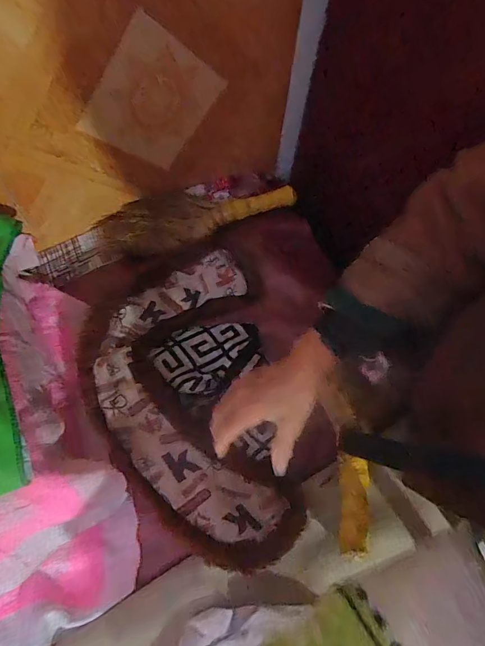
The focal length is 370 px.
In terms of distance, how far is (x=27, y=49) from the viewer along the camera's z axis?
0.43 m

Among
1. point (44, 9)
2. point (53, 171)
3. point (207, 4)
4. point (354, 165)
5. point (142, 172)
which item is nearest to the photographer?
point (44, 9)

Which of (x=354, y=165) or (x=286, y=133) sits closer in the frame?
(x=286, y=133)

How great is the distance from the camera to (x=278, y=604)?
0.42 meters

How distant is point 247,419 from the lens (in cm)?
37.2

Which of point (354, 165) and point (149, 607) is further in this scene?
point (354, 165)

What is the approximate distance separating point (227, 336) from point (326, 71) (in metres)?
0.48

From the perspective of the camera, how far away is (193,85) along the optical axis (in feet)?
1.80

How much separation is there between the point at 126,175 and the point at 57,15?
0.23m

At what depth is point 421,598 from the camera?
305mm

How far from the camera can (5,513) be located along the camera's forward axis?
1.215 feet

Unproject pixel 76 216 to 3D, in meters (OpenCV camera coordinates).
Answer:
(-0.283, -0.183, 0.635)

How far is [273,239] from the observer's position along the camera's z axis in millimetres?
665

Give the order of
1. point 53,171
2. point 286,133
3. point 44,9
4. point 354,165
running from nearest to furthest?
point 44,9, point 53,171, point 286,133, point 354,165

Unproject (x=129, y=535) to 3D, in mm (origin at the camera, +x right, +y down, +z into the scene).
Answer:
(-141, 265, 463)

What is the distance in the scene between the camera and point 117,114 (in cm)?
52.9

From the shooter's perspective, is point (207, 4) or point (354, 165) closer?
point (207, 4)

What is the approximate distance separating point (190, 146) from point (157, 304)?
0.28 m

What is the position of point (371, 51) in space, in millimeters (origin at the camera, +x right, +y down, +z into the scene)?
(215, -453, 621)

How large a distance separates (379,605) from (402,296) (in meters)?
0.26

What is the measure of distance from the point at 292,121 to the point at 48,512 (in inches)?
28.06

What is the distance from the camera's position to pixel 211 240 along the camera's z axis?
642 mm

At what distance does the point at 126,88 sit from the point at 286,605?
670 mm
